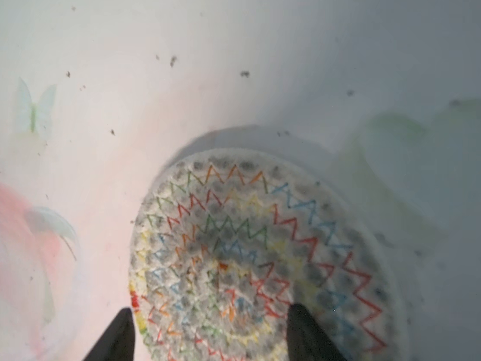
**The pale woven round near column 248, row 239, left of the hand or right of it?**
right

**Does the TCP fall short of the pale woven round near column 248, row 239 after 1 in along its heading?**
no

